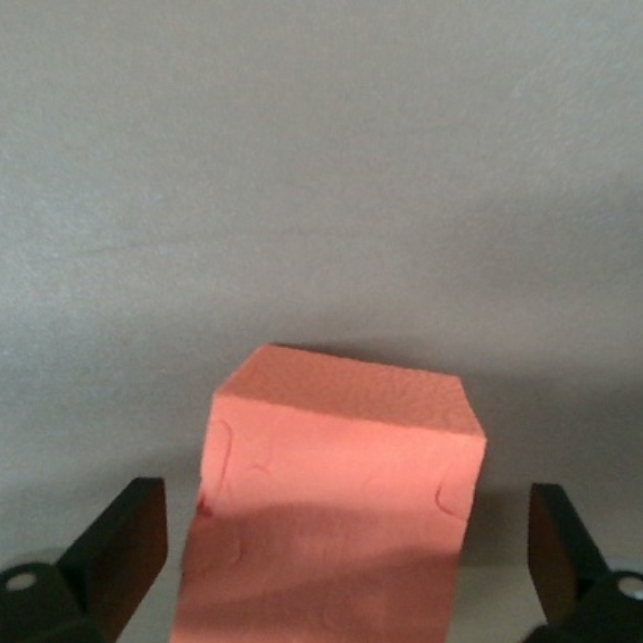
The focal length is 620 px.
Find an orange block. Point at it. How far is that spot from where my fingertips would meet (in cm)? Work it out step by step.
Where the fingertips would meet: pixel (349, 518), depth ≈ 16.4 cm
Orange block: pixel (342, 462), depth ≈ 12.4 cm
Forward = object depth − fingertip depth = 12.4 − 16.4 = -4.0 cm
Right of the fingertips ≈ 0.1 cm
Down from the fingertips ≈ -2.7 cm
Distance = √(forward² + right² + down²) = √((-4.0)² + 0.1² + (-2.7)²) = 4.8 cm
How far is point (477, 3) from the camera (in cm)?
17.3
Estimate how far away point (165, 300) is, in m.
0.18
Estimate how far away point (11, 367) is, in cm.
18.2
